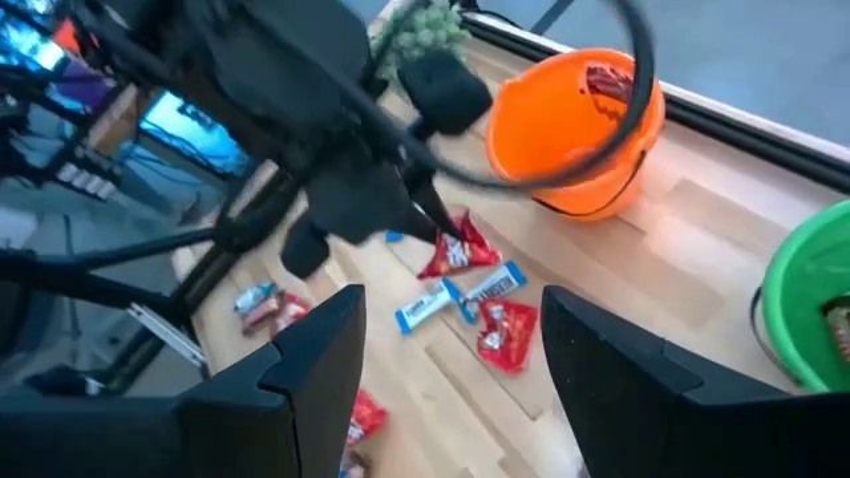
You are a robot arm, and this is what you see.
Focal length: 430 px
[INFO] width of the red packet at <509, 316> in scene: 2.2 in
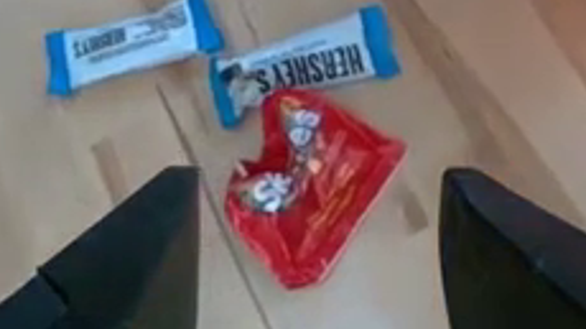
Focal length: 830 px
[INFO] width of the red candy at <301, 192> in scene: 2.1 in
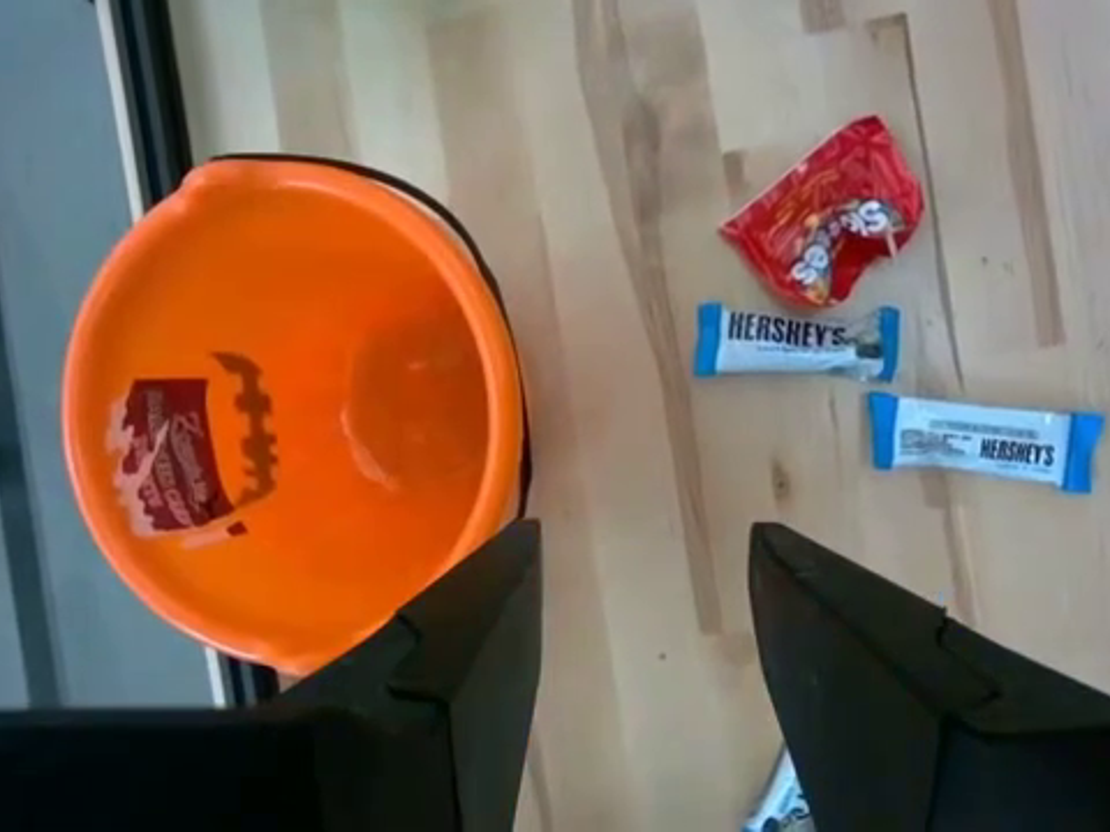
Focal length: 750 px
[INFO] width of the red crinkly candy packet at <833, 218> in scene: 3.0 in
